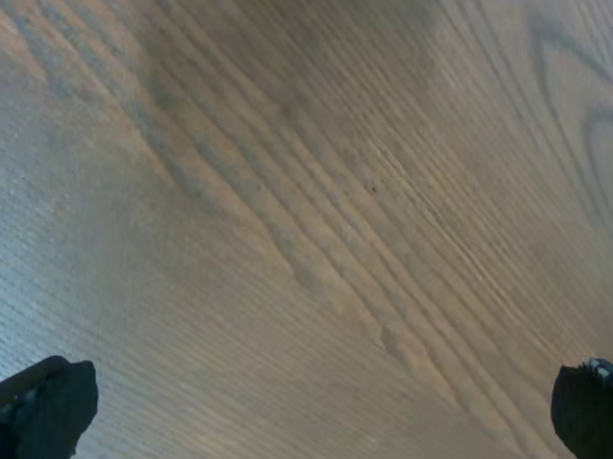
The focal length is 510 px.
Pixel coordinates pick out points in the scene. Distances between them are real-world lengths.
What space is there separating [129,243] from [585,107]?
35.4 cm

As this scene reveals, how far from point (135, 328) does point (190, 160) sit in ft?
0.299

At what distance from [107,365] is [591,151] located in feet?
1.265

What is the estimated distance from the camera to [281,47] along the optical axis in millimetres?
275

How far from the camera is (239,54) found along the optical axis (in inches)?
10.45

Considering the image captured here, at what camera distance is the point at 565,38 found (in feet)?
1.211

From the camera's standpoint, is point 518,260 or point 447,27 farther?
point 518,260

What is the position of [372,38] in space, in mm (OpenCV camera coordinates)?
(39, -114, 298)

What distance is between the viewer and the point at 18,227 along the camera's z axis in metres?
0.237

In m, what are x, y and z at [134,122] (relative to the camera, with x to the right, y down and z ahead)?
(-0.084, -0.052, 0.250)

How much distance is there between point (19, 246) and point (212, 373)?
12.0 cm

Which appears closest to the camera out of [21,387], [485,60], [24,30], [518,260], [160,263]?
[21,387]

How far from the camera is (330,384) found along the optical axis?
0.329m

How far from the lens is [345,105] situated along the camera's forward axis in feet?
0.978

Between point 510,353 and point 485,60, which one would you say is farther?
point 510,353

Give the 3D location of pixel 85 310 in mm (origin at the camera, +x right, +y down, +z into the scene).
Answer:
(-108, 40, 256)

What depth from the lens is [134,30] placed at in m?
0.242

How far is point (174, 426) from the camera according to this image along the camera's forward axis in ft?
0.944

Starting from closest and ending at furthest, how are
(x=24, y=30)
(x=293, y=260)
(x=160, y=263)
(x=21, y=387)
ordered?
(x=21, y=387), (x=24, y=30), (x=160, y=263), (x=293, y=260)

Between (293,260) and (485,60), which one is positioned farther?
(485,60)

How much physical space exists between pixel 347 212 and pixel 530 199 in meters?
0.162

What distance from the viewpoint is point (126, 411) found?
27.4cm

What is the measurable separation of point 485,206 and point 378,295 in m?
0.105
